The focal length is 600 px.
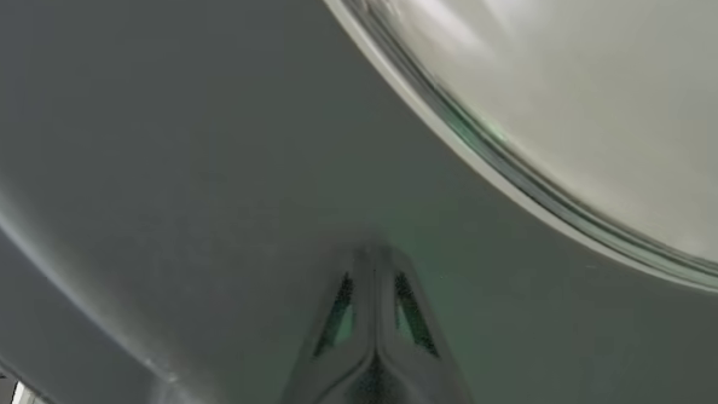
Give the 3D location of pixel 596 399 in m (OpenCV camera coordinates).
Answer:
(0.051, 0.043, 0.126)

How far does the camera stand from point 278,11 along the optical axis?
104 mm

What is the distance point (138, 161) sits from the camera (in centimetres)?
10.4

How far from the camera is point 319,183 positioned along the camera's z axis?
0.361ft

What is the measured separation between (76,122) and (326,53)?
0.147 ft

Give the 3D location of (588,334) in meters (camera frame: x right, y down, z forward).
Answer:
(0.048, 0.028, 0.124)

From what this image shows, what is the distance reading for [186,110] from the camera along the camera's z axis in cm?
10.2

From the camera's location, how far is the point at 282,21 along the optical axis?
0.104 metres

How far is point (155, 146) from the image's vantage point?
103 millimetres

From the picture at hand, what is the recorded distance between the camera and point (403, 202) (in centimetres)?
11.4

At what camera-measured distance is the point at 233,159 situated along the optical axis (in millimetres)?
106

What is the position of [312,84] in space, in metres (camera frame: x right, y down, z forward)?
(-0.009, -0.021, 0.106)

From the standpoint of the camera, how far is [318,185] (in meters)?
0.110

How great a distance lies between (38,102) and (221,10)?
3.5 cm
